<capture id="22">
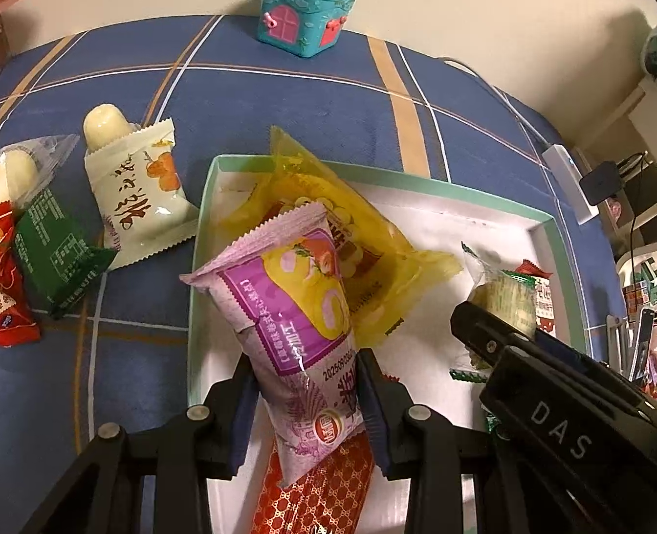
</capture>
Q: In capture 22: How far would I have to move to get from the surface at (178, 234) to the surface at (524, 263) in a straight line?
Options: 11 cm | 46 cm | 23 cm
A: 23 cm
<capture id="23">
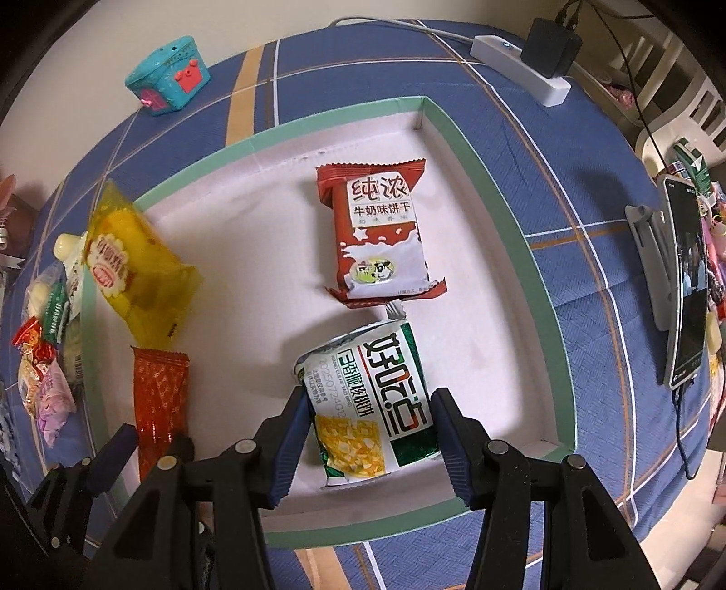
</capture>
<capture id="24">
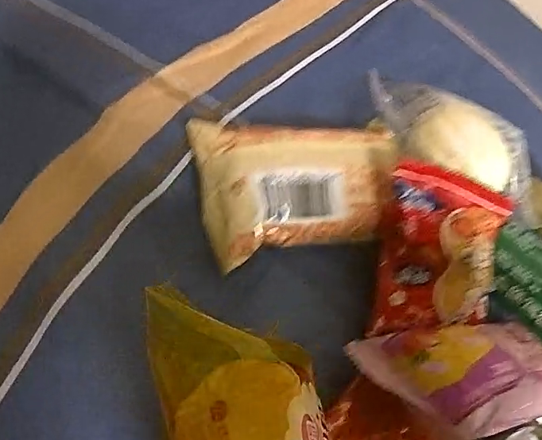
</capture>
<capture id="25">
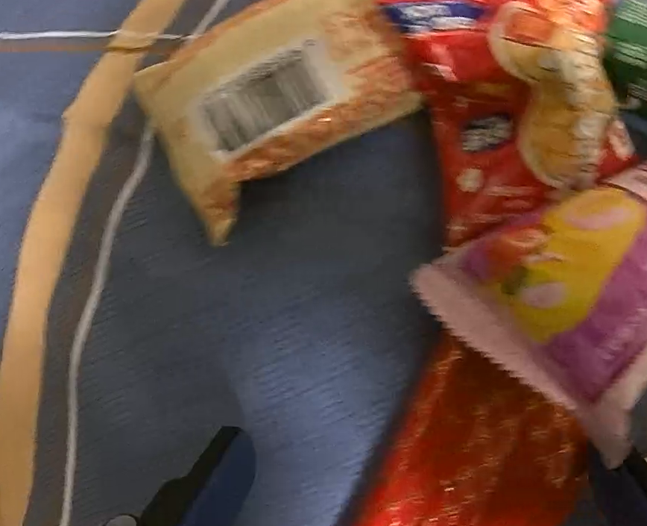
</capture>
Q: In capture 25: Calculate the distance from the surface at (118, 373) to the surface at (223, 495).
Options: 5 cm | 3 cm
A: 5 cm
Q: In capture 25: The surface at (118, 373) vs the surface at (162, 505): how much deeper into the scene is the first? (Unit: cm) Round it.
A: 4 cm.
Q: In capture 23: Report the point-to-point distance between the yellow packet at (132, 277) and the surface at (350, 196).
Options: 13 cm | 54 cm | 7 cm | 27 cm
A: 13 cm
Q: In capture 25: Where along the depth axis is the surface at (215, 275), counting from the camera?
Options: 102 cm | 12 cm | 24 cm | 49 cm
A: 12 cm
